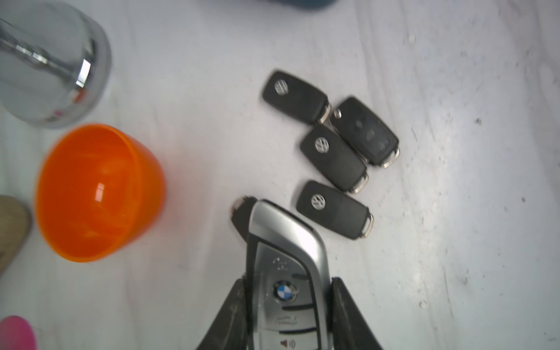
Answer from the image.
To fit around the black car key seen at (323, 147), the fingers should spread 3.3 centimeters.
In the real world, the longest dimension of the black car key seen at (323, 147) is about 6.8 centimeters.
Between the orange bowl and the black car key seen at (323, 147), the one that comes first in depth is the black car key.
